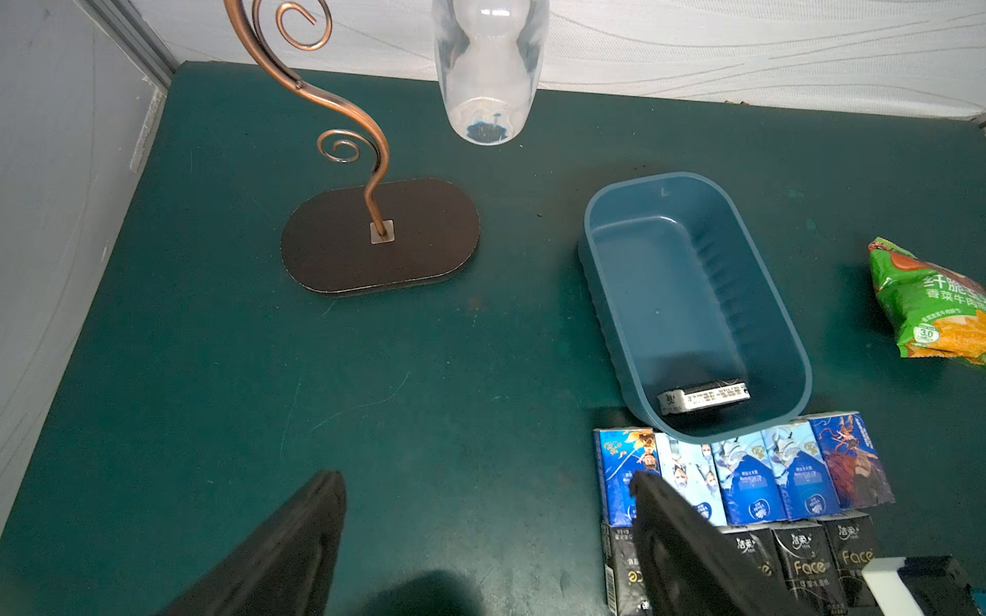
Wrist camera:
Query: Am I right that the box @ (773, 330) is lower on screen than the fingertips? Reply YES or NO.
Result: NO.
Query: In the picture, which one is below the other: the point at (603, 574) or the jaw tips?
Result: The point at (603, 574).
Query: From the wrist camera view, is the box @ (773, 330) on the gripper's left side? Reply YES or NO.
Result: NO.
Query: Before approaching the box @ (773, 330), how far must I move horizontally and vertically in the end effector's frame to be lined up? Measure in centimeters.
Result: Right 26.9 centimeters / down 8.3 centimeters.
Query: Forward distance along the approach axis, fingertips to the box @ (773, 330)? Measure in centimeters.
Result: About 21.4 centimeters.
